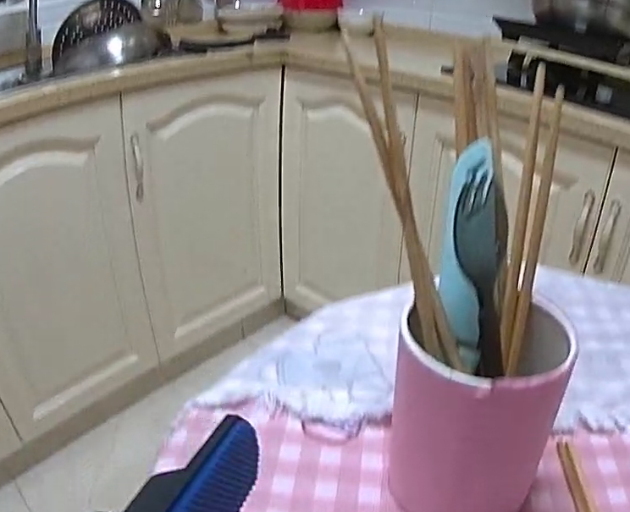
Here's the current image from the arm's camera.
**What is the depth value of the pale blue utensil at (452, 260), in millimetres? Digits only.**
242

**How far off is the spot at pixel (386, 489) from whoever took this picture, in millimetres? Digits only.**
265

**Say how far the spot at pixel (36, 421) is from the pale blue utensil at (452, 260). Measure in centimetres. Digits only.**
112.7

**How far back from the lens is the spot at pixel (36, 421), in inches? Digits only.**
40.5

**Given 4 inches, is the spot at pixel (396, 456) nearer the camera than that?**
no

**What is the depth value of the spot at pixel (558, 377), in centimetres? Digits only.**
18.6

